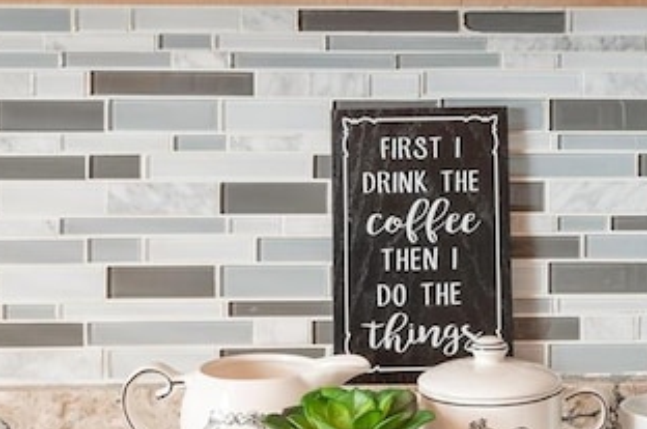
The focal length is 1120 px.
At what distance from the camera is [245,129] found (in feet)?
3.95

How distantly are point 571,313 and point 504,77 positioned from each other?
26 cm

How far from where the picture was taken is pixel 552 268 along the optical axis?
119 centimetres

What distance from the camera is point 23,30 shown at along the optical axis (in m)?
1.21

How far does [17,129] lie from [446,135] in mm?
451

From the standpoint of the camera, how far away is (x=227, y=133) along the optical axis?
1.20 metres

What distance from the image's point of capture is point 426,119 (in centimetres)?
118

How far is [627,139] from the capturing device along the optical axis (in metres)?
1.18

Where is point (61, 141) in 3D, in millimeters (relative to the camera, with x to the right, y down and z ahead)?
(-274, -76, 1214)

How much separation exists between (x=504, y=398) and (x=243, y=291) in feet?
1.22

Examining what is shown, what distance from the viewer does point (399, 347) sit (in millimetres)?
1176

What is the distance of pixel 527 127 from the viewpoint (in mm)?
1183

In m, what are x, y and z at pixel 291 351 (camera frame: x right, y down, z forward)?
(-0.03, 0.15, 1.21)

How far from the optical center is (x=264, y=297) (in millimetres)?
1206

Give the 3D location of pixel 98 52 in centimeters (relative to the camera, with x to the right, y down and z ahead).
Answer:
(-23, -17, 121)

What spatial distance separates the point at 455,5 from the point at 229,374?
46cm

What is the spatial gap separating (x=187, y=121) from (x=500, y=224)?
349mm

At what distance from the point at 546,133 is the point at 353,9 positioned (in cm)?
24
